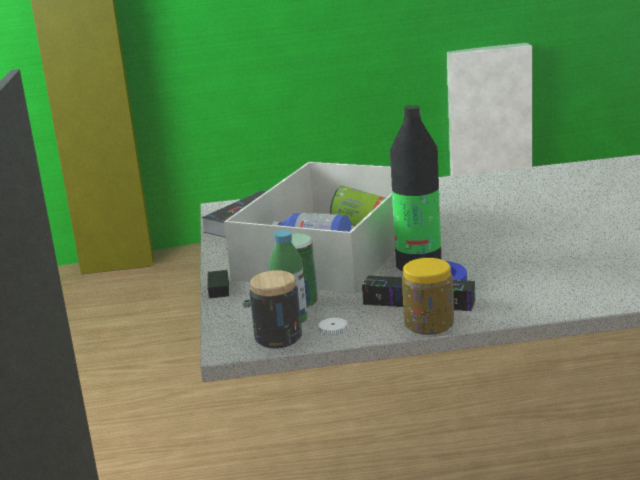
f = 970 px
Looking at this photo, would you say the bottle at (x=415, y=191) is nearer to the camera than the spot at pixel (x=583, y=441)? Return a boolean.
=> true
Would you say the gear at (x=333, y=326) or the spot at pixel (x=68, y=77) is farther from the camera? Use a full sentence.
=> Between the spot at pixel (x=68, y=77) and the gear at (x=333, y=326), the one that lies farther from the camera is the spot at pixel (x=68, y=77).
Let me know the depth of the jar at (x=275, y=309). In m, please. Use a full sentence.
=> Along the camera's viewing axis, the jar at (x=275, y=309) is 1.56 m out.
Figure out whether the spot at pixel (x=281, y=215) or the spot at pixel (x=194, y=319) is nearer the camera. Use a full sentence.
=> Measured from the camera, the closer of the spot at pixel (x=194, y=319) and the spot at pixel (x=281, y=215) is the spot at pixel (x=281, y=215).
What's the camera's distance to the spot at pixel (x=291, y=5), in m? Use a full sentence.
=> The depth of the spot at pixel (x=291, y=5) is 4.24 m.
Give me the direct distance from the spot at pixel (x=583, y=441) to the spot at pixel (x=68, y=77). In m, please. Use a full sentence.
=> Measured point to point, the spot at pixel (x=583, y=441) and the spot at pixel (x=68, y=77) are 2.46 m apart.
Between the bottle at (x=415, y=191) and the jar at (x=275, y=309), how far is it, in m? Use a full sentence.
=> The jar at (x=275, y=309) and the bottle at (x=415, y=191) are 0.38 m apart.
